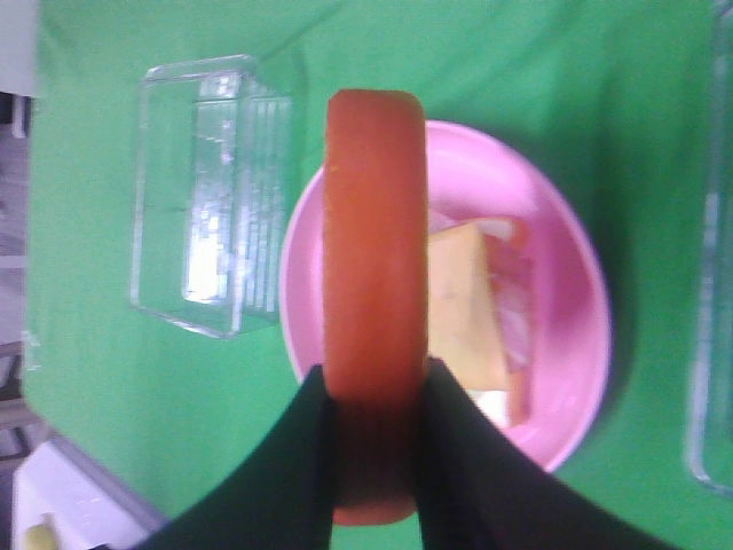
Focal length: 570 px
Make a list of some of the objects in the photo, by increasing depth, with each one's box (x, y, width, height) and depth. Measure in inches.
1. clear plastic container: [686, 0, 47, 497]; 10.0 in
2. pink plate: [281, 121, 329, 350]; 12.6 in
3. clear plastic container: [131, 55, 161, 282]; 18.5 in

